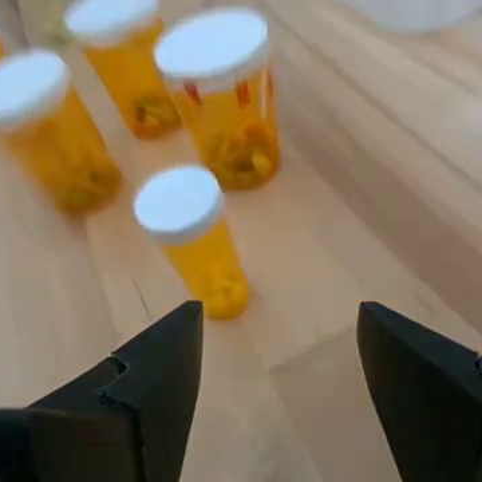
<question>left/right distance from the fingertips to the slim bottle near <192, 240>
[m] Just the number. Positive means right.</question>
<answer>-0.027</answer>
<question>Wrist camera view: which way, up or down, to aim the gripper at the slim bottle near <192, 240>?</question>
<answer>up</answer>
